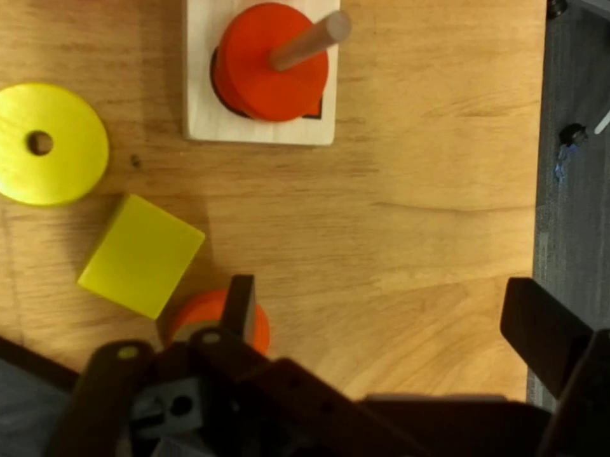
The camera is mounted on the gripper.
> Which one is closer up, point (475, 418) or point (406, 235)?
Comparing point (475, 418) with point (406, 235), the nearer to the camera is point (475, 418).
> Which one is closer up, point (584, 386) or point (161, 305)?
Comparing point (584, 386) with point (161, 305), the nearer to the camera is point (584, 386).
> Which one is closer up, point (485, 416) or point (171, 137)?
Comparing point (485, 416) with point (171, 137), the nearer to the camera is point (485, 416).
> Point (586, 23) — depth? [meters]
The photo places point (586, 23) at a depth of 1.445 m.
